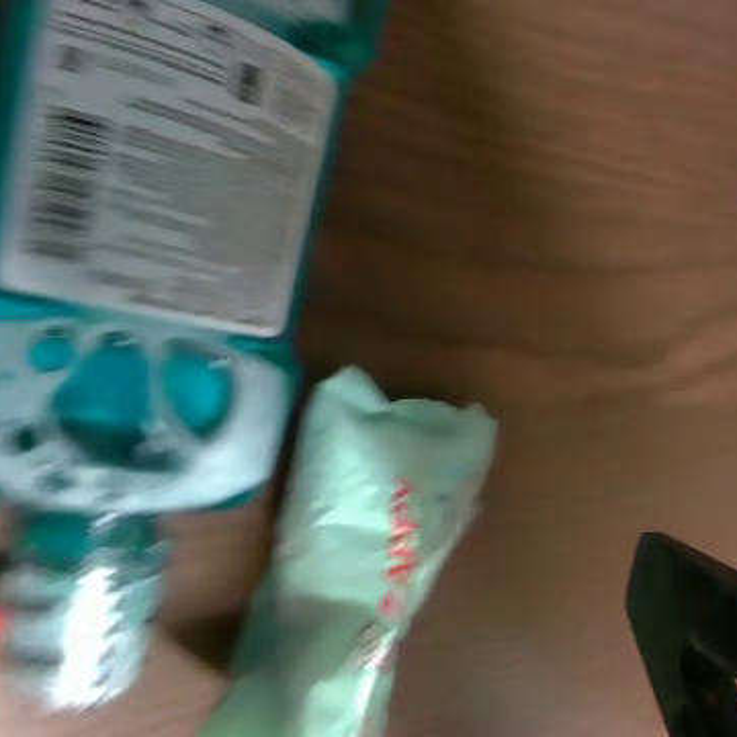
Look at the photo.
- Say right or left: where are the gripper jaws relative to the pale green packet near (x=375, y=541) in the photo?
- Left
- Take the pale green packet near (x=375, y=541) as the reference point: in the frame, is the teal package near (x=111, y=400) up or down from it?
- Up
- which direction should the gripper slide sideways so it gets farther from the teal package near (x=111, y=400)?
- Right
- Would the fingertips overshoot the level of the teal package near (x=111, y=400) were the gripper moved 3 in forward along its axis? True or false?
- True
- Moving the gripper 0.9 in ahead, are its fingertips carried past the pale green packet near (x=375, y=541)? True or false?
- False
